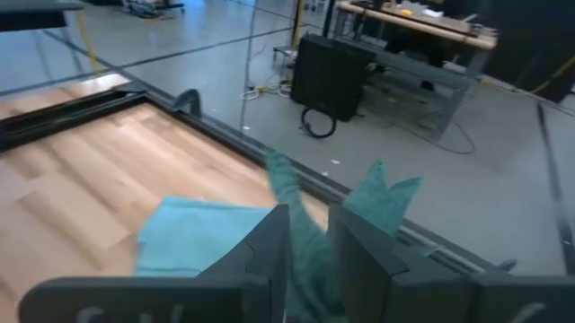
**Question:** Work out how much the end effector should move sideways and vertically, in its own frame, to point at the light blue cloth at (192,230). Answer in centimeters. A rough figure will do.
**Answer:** 15 centimeters left and 19 centimeters down

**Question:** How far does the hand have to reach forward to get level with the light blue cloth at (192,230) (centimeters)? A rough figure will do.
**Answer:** 27 centimeters

